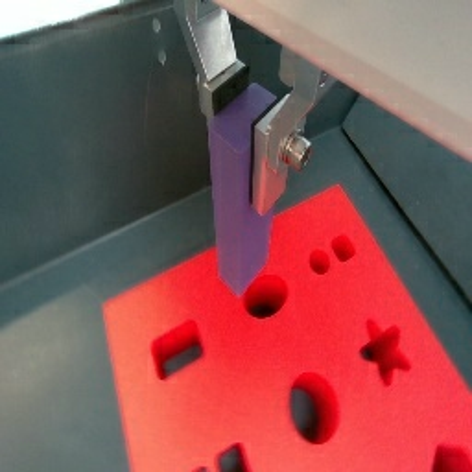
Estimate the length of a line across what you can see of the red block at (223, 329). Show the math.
Physical span ≈ 25.2 cm
Edge pixels: (107, 329), (430, 329)
Span in the image = 430 - 107 = 323 px
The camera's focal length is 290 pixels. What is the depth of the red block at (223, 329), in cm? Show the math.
Distance from the camera = focal length * physical span / span in the image = 290 * 25.2 / 323 = 22.6 cm
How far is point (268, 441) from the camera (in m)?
0.19
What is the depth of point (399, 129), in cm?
32.8
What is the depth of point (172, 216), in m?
0.32
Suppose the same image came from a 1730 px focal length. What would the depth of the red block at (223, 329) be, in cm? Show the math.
Distance from the camera = focal length * physical span / span in the image = 1730 * 25.2 / 323 = 135.0 cm
